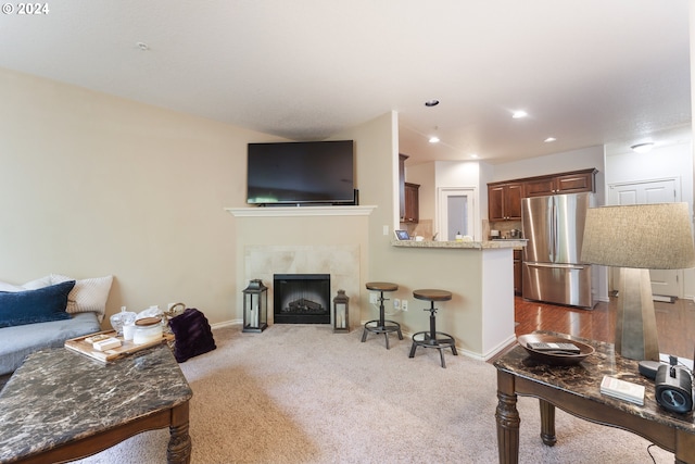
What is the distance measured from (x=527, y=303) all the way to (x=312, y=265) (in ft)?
12.3

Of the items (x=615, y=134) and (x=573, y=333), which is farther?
(x=615, y=134)

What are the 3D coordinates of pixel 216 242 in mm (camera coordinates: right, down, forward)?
(-1674, 139, 3666)

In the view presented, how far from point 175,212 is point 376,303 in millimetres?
2619

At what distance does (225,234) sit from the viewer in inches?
147

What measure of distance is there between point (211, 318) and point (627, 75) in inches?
199

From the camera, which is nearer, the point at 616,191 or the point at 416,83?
the point at 416,83

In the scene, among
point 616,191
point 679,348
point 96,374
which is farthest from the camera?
point 616,191

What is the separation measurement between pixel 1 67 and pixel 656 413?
469 centimetres

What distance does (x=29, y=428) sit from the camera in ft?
3.35

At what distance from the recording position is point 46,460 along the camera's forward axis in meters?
0.97

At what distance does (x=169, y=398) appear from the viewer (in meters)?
1.21

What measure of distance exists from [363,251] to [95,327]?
269 cm

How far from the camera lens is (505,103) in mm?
3215

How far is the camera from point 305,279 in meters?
3.79

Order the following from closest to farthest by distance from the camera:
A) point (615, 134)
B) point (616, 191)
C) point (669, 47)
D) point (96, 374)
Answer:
1. point (96, 374)
2. point (669, 47)
3. point (615, 134)
4. point (616, 191)

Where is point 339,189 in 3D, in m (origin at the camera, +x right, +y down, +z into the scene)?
(-0.11, -0.56, 3.82)

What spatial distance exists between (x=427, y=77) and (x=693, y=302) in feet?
18.1

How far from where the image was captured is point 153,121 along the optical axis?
321 cm

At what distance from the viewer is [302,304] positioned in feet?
12.5

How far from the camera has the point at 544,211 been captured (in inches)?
188

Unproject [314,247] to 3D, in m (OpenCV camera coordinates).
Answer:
(-0.44, 0.20, 3.79)

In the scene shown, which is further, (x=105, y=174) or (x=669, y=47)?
(x=105, y=174)
